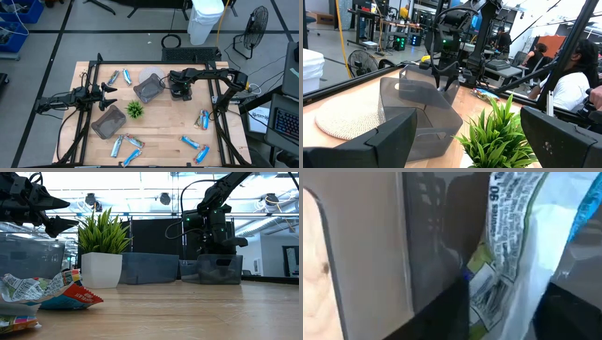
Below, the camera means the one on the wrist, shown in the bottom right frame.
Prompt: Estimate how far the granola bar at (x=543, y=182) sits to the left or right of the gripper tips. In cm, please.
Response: Right: 1.1 cm.

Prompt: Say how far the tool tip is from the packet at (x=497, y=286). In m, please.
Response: Approx. 0.011 m.

